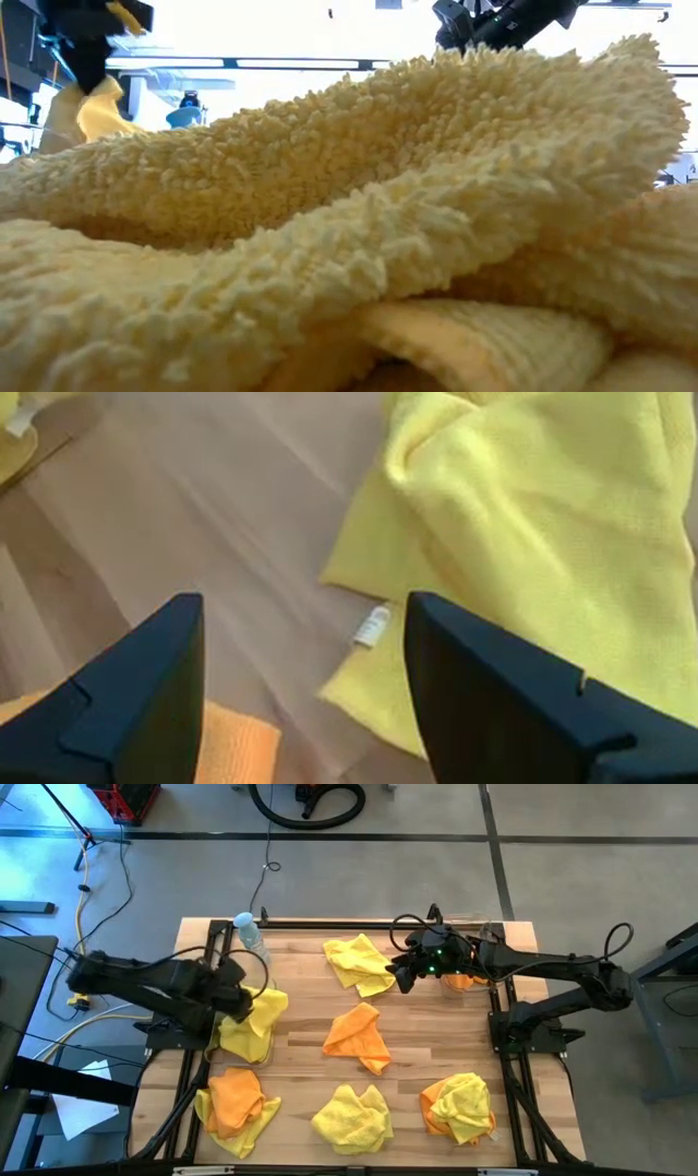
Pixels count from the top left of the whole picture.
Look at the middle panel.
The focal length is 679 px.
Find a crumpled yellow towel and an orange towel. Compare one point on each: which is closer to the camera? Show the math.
Crumpled yellow towel: pixel (551, 526), depth ≈ 29.7 cm
Orange towel: pixel (228, 776), depth ≈ 26.8 cm
Depths: 26.8 < 29.7
Answer: orange towel
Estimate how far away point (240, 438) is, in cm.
42.1
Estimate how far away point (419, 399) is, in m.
0.350
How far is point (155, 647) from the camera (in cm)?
8.3
